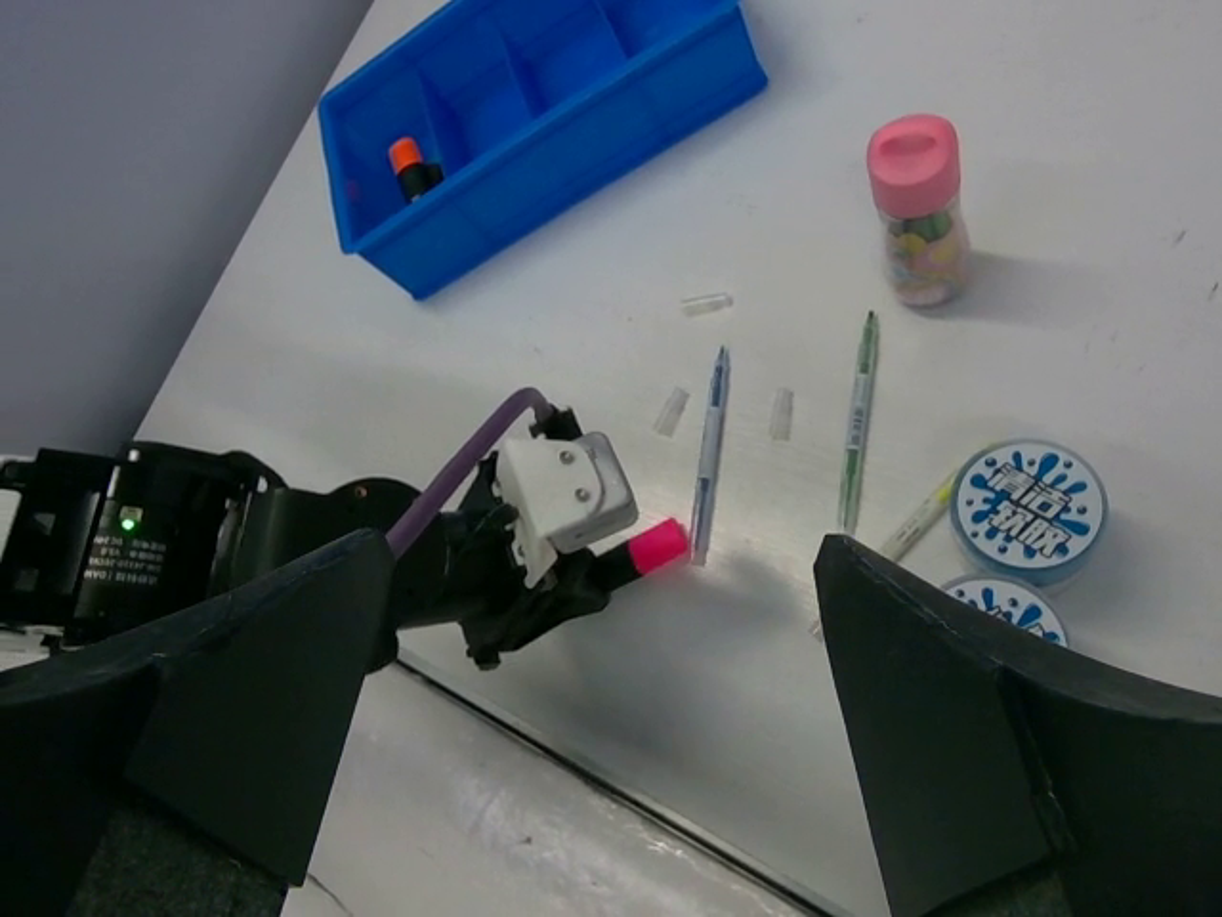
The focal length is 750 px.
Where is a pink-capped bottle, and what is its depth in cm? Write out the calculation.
Position in the image: (913, 151)
Edges: (880, 215), (958, 206)
Apparent size = √((958 − 880)² + (215 − 206)²) = 79 px
True size ≈ 3.7 cm
Depth = focal length × true size ÷ apparent size = 750 × 3.7 ÷ 79 = 35.1 cm
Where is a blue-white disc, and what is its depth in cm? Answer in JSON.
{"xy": [1007, 600], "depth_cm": 32.3}
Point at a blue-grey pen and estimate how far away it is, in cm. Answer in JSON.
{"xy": [718, 390], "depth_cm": 49.2}
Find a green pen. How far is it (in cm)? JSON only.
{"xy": [867, 354], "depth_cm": 45.5}
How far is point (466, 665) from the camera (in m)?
0.506
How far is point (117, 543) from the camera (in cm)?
28.2
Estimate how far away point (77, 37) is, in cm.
66.8
